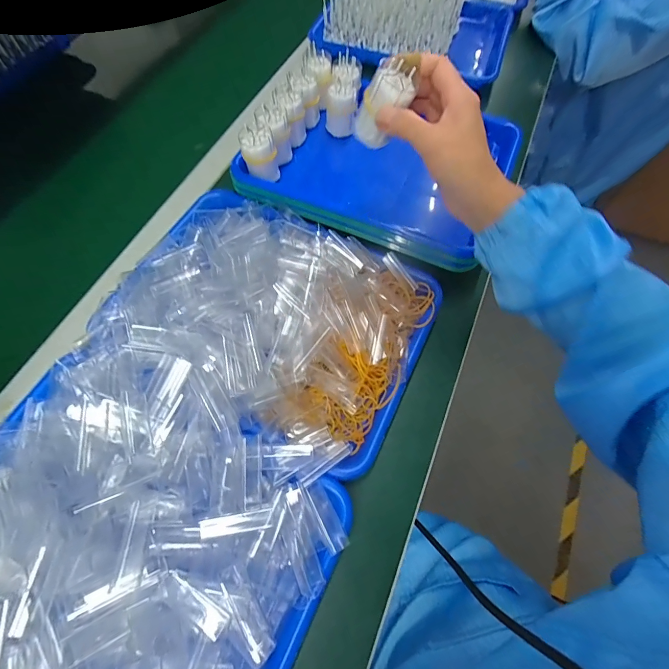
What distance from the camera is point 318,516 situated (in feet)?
0.988

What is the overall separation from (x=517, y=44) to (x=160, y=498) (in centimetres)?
97.9

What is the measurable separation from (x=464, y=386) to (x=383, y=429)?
2.362 ft

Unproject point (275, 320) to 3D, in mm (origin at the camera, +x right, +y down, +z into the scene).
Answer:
(-56, -13, 336)

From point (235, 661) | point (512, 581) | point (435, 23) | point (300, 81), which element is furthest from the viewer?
point (435, 23)

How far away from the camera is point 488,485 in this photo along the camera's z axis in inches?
38.78

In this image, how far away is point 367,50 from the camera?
2.041 feet

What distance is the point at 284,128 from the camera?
0.446m

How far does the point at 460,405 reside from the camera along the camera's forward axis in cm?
100.4

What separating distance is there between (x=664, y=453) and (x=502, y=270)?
171mm

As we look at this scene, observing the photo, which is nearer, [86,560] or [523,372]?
[86,560]

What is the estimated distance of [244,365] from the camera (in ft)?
1.060

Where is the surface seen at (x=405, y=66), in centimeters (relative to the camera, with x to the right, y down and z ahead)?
(6.1, -23.1, 30.7)

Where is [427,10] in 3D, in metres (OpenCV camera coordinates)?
(0.159, -0.552, 0.606)

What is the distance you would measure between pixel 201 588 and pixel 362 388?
0.690 ft

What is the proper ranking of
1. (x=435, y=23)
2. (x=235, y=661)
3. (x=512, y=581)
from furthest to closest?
(x=435, y=23) → (x=512, y=581) → (x=235, y=661)

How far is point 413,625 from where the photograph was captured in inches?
14.94

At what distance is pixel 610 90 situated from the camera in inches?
30.71

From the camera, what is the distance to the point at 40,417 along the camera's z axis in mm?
316

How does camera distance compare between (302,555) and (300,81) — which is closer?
(302,555)

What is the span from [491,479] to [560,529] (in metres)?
0.205

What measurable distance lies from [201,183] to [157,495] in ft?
1.386

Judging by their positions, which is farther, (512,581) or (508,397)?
(508,397)
